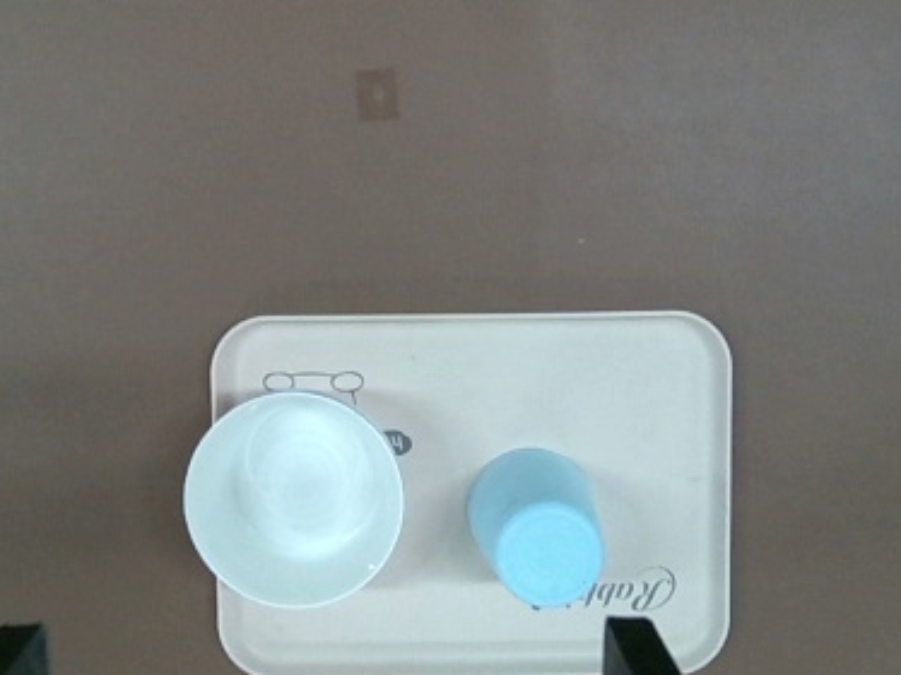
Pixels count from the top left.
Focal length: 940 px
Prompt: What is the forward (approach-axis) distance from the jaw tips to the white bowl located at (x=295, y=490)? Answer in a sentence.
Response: Ignoring sideways offset, the white bowl located at (x=295, y=490) is ahead of the fingertips along the gripper's axis by 0.375 m.

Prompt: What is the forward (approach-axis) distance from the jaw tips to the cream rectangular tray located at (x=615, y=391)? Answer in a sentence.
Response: Ignoring sideways offset, the cream rectangular tray located at (x=615, y=391) is ahead of the fingertips along the gripper's axis by 0.389 m.

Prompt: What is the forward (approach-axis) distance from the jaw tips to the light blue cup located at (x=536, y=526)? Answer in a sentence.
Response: Ignoring sideways offset, the light blue cup located at (x=536, y=526) is ahead of the fingertips along the gripper's axis by 0.304 m.

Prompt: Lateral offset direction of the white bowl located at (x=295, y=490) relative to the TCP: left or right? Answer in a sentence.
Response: Aligning the TCP with the white bowl located at (x=295, y=490) requires a shift to the left.

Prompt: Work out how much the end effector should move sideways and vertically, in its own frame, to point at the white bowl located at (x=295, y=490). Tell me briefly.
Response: It's 0.046 m to the left and 0.092 m down.

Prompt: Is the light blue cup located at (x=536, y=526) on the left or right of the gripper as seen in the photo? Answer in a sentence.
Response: From the hand's current position, the light blue cup located at (x=536, y=526) is to the right.

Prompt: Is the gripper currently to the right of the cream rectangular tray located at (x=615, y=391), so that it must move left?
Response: No

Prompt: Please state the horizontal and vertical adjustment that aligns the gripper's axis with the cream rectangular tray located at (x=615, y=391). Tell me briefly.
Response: You'd move 0.143 m to the right and 0.037 m down.

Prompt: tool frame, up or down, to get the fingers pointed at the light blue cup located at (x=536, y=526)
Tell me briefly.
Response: The gripper should go down.

